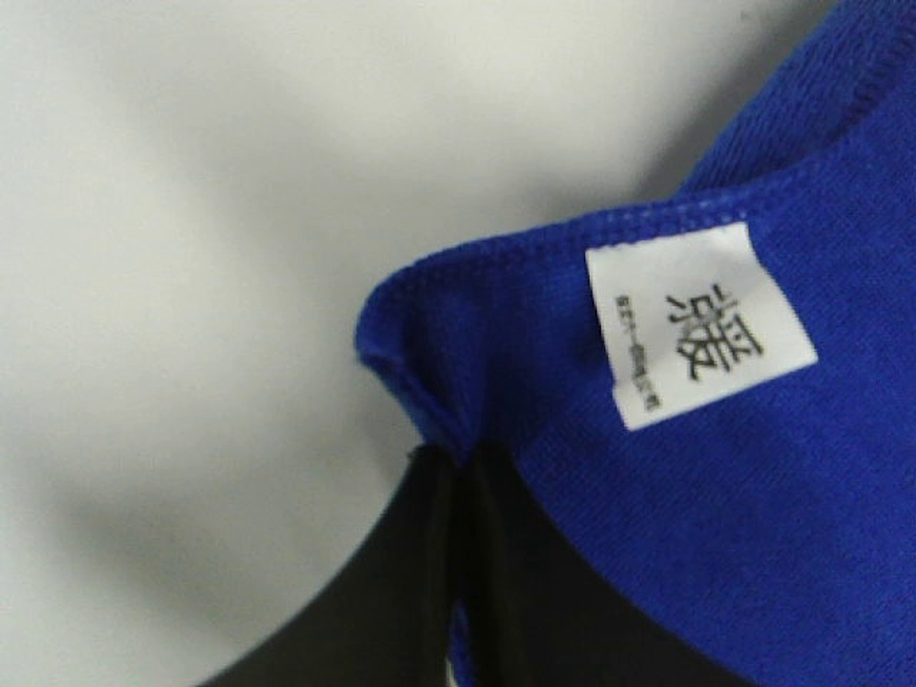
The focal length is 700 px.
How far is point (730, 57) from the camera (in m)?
0.173
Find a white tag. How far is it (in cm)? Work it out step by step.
Position in the image: (697, 324)
Opposite edges: (604, 343), (774, 282)
Size in the image = √((774 − 604)² + (343 − 282)²) = 181 px
Actual size ≈ 4.0 cm
Distance = focal length × actual size ÷ size in the image = 700 × 4.0 ÷ 181 = 15.5 cm
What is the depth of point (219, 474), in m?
0.157
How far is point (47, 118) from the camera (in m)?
0.162
